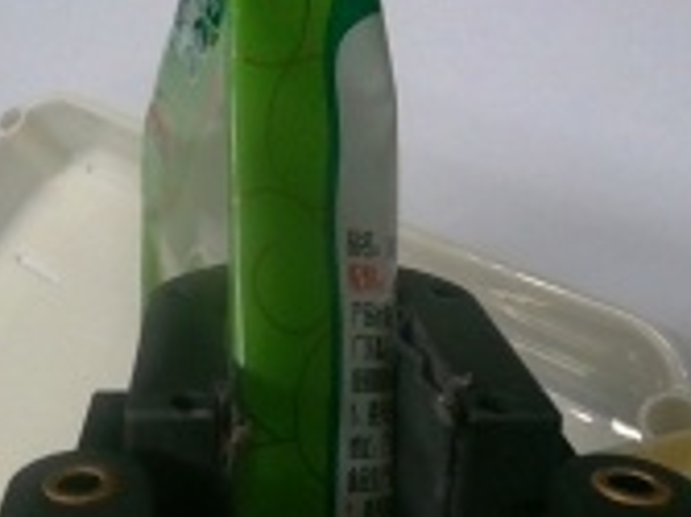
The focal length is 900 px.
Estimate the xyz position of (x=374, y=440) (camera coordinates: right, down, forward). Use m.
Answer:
(0.003, 0.018, 0.091)

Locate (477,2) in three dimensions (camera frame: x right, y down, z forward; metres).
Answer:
(0.054, -0.108, 0.400)

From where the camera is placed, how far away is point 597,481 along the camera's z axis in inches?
2.99

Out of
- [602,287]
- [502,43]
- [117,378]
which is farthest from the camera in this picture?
[502,43]

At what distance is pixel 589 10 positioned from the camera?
37.8 centimetres

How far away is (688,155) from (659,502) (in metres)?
0.274

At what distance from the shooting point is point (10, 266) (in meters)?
0.411

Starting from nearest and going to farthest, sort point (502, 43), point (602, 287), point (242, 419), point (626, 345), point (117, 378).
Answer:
point (242, 419) < point (626, 345) < point (602, 287) < point (117, 378) < point (502, 43)

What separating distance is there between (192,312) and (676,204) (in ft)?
0.843

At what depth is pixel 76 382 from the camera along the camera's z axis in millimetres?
359

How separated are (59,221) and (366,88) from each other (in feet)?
1.161

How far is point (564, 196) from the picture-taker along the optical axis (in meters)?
0.334

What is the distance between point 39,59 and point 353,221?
454mm

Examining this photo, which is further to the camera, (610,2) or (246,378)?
(610,2)

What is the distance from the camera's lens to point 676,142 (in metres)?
0.331

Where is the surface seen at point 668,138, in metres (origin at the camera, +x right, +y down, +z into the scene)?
(0.110, -0.041, 0.334)

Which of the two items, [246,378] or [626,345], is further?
[626,345]

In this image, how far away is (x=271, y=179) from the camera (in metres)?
0.086

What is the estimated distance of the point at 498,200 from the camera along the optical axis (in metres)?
0.343

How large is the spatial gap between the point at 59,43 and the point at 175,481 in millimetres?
465

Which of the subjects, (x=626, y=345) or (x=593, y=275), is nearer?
(x=626, y=345)

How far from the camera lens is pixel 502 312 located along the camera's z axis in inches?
11.69
